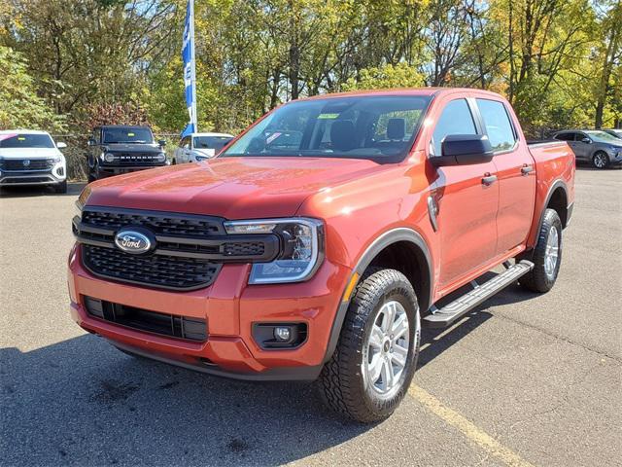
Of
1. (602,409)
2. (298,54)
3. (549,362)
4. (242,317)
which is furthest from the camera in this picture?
(298,54)

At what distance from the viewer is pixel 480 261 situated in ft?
13.7

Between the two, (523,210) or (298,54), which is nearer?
(523,210)

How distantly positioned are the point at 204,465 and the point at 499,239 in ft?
9.52

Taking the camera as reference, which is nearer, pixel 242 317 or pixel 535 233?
pixel 242 317

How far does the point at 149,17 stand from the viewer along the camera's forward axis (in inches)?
1001

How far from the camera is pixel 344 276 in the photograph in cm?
263

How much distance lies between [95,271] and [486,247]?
111 inches

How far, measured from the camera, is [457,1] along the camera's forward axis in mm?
29484

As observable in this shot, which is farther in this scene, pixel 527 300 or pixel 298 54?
pixel 298 54

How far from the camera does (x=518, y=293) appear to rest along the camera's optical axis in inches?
218

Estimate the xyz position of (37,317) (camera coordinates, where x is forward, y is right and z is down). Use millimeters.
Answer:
(4711, -2389, 734)

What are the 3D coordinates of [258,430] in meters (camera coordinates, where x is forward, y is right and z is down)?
(2.98, -0.29, 1.09)

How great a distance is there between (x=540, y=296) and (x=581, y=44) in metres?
29.6

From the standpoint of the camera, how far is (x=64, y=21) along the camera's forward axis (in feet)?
74.5

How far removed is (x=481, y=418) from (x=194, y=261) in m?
1.87

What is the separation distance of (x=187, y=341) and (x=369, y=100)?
7.75 feet

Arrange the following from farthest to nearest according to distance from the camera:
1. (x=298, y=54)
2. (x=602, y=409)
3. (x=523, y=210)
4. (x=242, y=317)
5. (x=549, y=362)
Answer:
(x=298, y=54) > (x=523, y=210) > (x=549, y=362) > (x=602, y=409) > (x=242, y=317)

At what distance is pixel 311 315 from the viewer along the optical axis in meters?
2.52

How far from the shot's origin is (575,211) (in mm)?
11227

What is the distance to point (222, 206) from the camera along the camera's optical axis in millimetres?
2594

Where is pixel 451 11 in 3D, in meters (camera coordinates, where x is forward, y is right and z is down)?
(30.91, 8.04, -12.72)

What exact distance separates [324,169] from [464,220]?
119 cm
